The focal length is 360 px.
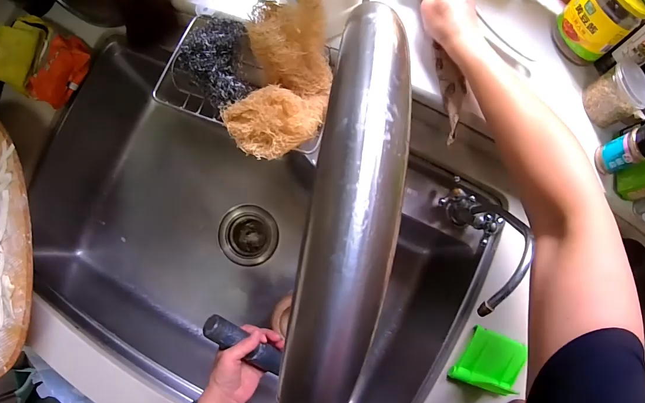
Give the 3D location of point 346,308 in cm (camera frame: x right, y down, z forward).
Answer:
(0.6, 2.7, 9.0)

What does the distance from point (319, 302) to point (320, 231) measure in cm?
1.8

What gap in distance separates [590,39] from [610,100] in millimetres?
82

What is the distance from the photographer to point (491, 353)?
40.5 cm

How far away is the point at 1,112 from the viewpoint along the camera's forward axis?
42.9cm

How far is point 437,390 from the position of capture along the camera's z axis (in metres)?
0.412

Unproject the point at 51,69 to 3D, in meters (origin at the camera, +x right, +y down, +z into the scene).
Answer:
(-0.416, -0.198, 0.414)

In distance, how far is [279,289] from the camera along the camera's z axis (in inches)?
25.44

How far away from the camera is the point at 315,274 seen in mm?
89

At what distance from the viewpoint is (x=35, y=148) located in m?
0.445

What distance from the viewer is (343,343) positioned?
0.093m

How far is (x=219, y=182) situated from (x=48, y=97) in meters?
0.355

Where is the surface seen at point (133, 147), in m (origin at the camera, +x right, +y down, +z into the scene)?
(-0.387, -0.107, 0.665)

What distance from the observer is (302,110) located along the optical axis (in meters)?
0.292

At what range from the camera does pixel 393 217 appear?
0.302ft
